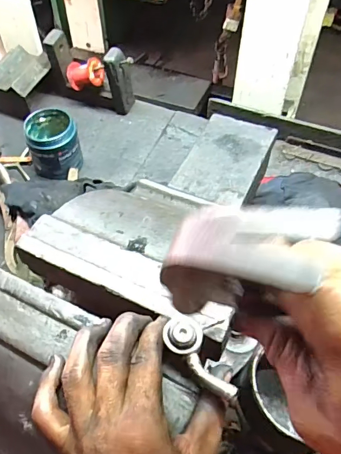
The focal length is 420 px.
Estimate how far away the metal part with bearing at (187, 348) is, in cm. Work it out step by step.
Endpoints: (172, 317), (230, 405)
Actual size ~ 7.2 cm
Size in pixels = sqrt((230 - 172)**2 + (405 - 317)**2) = 105 px
Depth = focal length * actual size / size in pixels = 420 * 7.2 / 105 = 28.8 cm
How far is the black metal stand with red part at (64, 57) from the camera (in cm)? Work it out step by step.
Endpoints: (52, 29), (127, 113)
Actual size ~ 22.6 cm
Size in pixels = sqrt((127 - 52)**2 + (113 - 29)**2) = 113 px
Depth = focal length * actual size / size in pixels = 420 * 22.6 / 113 = 84.0 cm
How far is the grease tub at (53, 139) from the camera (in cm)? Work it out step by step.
Endpoints: (53, 108), (53, 179)
Actual size ~ 13.0 cm
Size in pixels = 179 - 108 = 71 px
Depth = focal length * actual size / size in pixels = 420 * 13.0 / 71 = 76.9 cm
